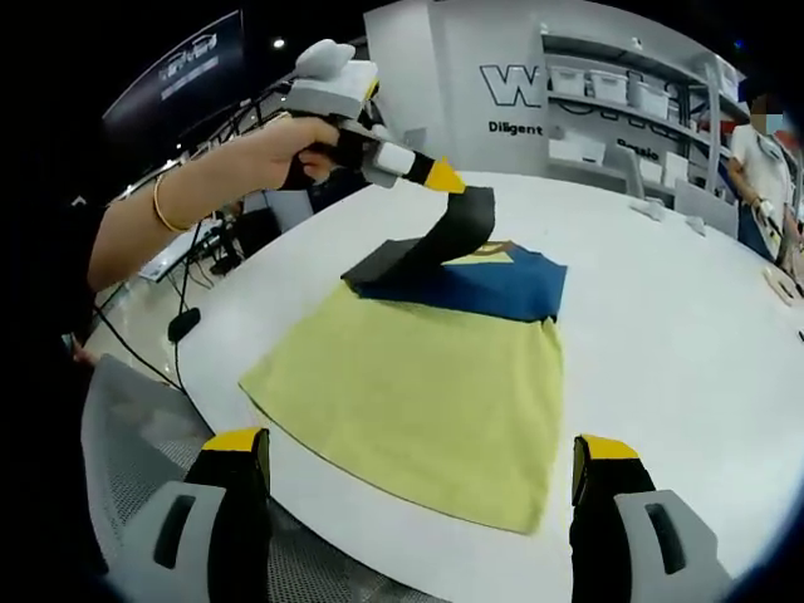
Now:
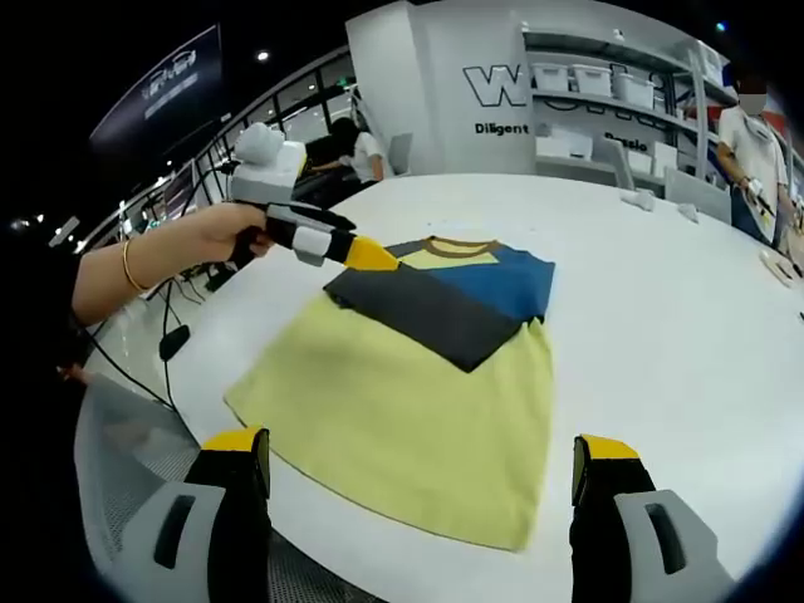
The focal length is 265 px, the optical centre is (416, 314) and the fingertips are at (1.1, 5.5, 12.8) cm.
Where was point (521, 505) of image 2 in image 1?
[532, 491]
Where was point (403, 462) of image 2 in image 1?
[420, 447]
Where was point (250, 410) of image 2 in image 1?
[267, 395]
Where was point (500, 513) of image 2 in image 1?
[512, 498]
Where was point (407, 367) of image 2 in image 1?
[425, 356]
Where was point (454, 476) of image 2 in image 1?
[468, 462]
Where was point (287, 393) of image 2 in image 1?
[304, 379]
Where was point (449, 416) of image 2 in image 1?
[465, 404]
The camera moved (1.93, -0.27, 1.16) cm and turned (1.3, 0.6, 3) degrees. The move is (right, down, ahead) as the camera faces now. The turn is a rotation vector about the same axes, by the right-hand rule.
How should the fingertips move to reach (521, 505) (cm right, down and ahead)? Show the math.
Match in image 1: (532, 491)
Lens distortion: too large to triangulate
Depth by eye ≈ 14.9 cm
Right of the camera ≈ 7.8 cm
Down from the camera ≈ 14.3 cm
From the fingertips = (right, down, depth) - fingertips = (7.8, 14.3, 14.9) - (1.1, 5.5, 12.8) = (6.7, 8.8, 2.1) cm
Is that point where the fingertips would close? no
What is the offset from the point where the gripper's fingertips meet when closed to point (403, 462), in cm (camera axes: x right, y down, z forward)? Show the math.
Match in image 1: (420, 447)
Lens distortion: too large to triangulate
Depth by eye ≈ 19.5 cm
Right of the camera ≈ -1.0 cm
Down from the camera ≈ 12.3 cm
From the fingertips = (right, down, depth) - fingertips = (-1.0, 12.3, 19.5) - (1.1, 5.5, 12.8) = (-2.1, 6.8, 6.7) cm
Is that point where the fingertips would close? no
